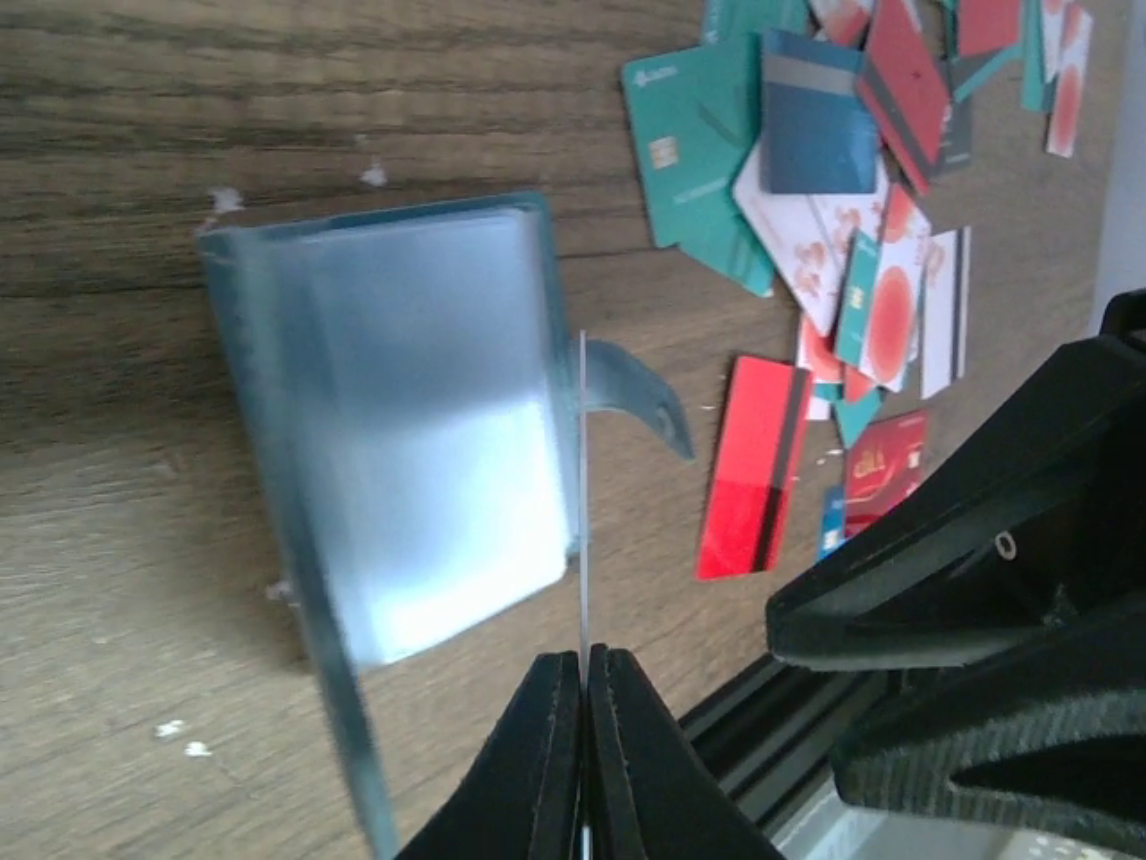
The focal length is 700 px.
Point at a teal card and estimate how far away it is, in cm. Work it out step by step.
Location: (865, 251)
Opposite edges: (846, 363), (867, 237)
Apparent size = √((867 − 846)² + (363 − 237)²) = 128 px
Actual size ≈ 5.4 cm
Distance from the camera = focal length × actual size / apparent size = 700 × 5.4 / 128 = 29.5 cm
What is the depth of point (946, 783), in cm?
10.3
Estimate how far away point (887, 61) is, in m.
0.292
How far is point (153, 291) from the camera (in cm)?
13.2
